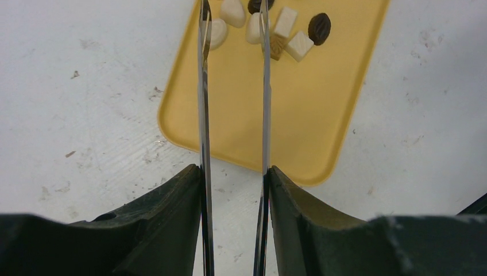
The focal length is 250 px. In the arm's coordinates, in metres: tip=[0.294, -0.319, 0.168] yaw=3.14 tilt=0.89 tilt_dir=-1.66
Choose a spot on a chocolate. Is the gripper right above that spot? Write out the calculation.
Chocolate: at (320, 23)
Spot straight below the gripper: (226, 154)
Gap right in the image: about 0.109 m
Gap up in the image: about 0.157 m
Image right, in the arm's axes = (cos(yaw), sin(yaw)) = (cos(3.14), sin(3.14)) = (-1.000, 0.002)
Image up, in the arm's axes = (-sin(yaw), cos(yaw)) = (-0.002, -1.000)
Move = gap right * image right + gap up * image up = 0.109 * (-1.000, 0.002) + 0.157 * (-0.002, -1.000) = (-0.109, -0.157) m
Target = tip + move = (0.294, -0.319) + (-0.109, -0.157) = (0.185, -0.476) m
Length of the move = sqrt((-0.109)^2 + (-0.157)^2) = 0.191 m
Lined up (within 0.02 m)? 0.191 >= 0.02, so no
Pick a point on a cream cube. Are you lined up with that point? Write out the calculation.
Cream cube: at (298, 47)
Spot straight below the gripper: (226, 154)
Gap right in the image: about 0.083 m
Gap up in the image: about 0.127 m
Image right, in the arm's axes = (cos(yaw), sin(yaw)) = (cos(3.14), sin(3.14)) = (-1.000, 0.002)
Image up, in the arm's axes = (-sin(yaw), cos(yaw)) = (-0.002, -1.000)
Move = gap right * image right + gap up * image up = 0.083 * (-1.000, 0.002) + 0.127 * (-0.002, -1.000) = (-0.083, -0.127) m
Target = tip + move = (0.294, -0.319) + (-0.083, -0.127) = (0.211, -0.446) m
Length of the move = sqrt((-0.083)^2 + (-0.127)^2) = 0.152 m
Lined up (within 0.02 m)? 0.152 >= 0.02, so no
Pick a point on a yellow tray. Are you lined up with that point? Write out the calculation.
Yellow tray: at (317, 83)
Spot straight below the gripper: (226, 154)
Gap right in the image: about 0.112 m
Gap up in the image: about 0.089 m
Image right, in the arm's axes = (cos(yaw), sin(yaw)) = (cos(3.14), sin(3.14)) = (-1.000, 0.002)
Image up, in the arm's axes = (-sin(yaw), cos(yaw)) = (-0.002, -1.000)
Move = gap right * image right + gap up * image up = 0.112 * (-1.000, 0.002) + 0.089 * (-0.002, -1.000) = (-0.112, -0.089) m
Target = tip + move = (0.294, -0.319) + (-0.112, -0.089) = (0.182, -0.408) m
Length of the move = sqrt((-0.112)^2 + (-0.089)^2) = 0.143 m
Lined up (within 0.02 m)? 0.143 >= 0.02, so no
